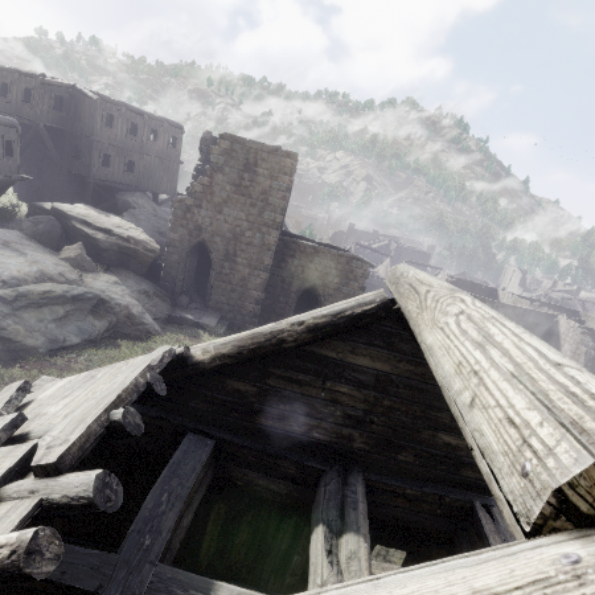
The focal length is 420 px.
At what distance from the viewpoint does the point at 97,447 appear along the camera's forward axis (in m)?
5.96

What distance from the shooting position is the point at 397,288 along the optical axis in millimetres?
4269

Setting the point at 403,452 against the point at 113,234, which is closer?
the point at 403,452

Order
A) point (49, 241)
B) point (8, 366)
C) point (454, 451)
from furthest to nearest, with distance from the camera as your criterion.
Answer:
point (49, 241) → point (8, 366) → point (454, 451)

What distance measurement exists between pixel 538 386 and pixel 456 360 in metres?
0.56

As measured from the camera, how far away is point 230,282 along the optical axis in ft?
82.3

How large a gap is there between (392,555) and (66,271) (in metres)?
17.5

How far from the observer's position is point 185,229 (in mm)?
24404

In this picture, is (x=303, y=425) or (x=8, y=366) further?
(x=8, y=366)

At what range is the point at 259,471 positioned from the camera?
19.0 feet

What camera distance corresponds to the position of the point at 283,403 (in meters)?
5.70

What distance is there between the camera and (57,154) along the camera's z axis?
104 ft

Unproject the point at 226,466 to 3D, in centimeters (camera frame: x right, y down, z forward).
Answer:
(-100, 240, 581)

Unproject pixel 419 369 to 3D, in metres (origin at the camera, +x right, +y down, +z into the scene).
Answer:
(1.63, 0.97, 5.50)

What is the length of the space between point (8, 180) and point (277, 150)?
51.8 feet

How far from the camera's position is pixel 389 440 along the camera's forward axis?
5.69 metres

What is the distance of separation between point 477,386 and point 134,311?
1995 centimetres

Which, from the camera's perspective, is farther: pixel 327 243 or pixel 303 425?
pixel 327 243

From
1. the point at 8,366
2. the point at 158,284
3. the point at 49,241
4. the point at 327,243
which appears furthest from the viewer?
the point at 327,243

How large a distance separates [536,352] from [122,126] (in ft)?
122

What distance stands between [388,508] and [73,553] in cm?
400

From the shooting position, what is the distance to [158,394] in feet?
14.9

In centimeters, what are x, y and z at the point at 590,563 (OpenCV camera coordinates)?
(53, 48, 71)
